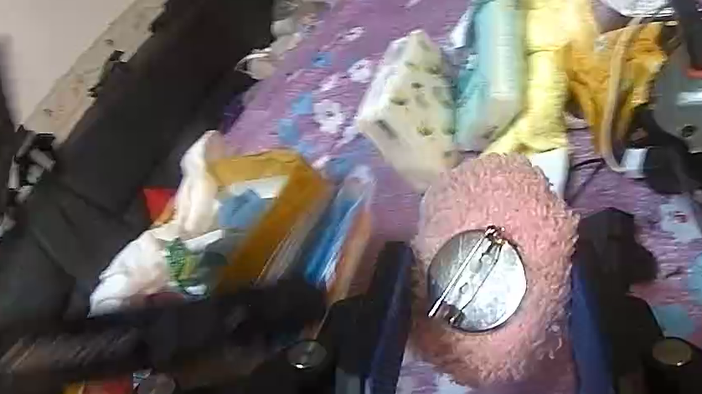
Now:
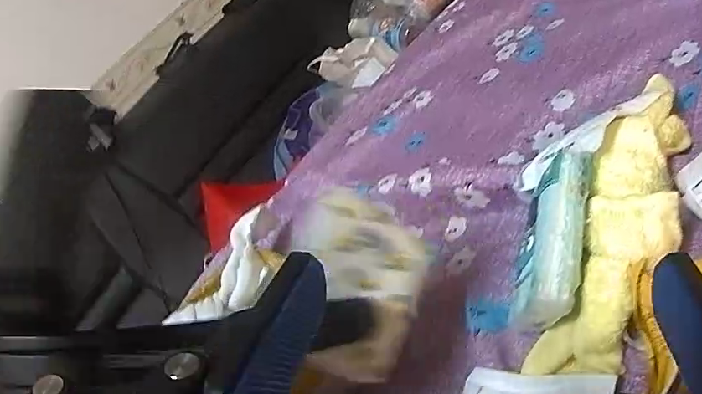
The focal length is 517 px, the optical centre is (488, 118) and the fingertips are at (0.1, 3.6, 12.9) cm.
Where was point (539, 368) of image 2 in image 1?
[497, 152]
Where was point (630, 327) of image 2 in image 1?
[569, 103]
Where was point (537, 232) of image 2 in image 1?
[479, 48]
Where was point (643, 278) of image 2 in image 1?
[570, 53]
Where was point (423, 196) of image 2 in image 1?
[364, 82]
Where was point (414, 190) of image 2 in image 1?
[355, 79]
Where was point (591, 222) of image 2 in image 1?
[526, 29]
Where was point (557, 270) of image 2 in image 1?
[504, 71]
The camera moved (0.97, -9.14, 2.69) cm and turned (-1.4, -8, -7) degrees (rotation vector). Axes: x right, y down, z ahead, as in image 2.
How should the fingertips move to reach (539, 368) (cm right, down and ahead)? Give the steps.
Match in image 1: (497, 152)
Lens distortion: too large to triangulate
Depth ~ 20.3 cm
Right of the camera ~ 2.2 cm
Down from the camera ~ 10.8 cm
Offset = (right, down, depth) - fingertips = (2.2, 10.8, 20.3) - (0.1, 3.6, 12.9) = (2.1, 7.2, 7.4) cm
Between the fingers? no
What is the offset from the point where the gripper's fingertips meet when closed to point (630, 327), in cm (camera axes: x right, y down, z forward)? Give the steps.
Match in image 1: (569, 103)
Lens distortion: too large to triangulate
Depth ~ 19.7 cm
Right of the camera ~ 5.9 cm
Down from the camera ~ 8.7 cm
Offset = (right, down, depth) - fingertips = (5.9, 8.7, 19.7) - (0.1, 3.6, 12.9) = (5.8, 5.1, 6.8) cm
Between the fingers? no
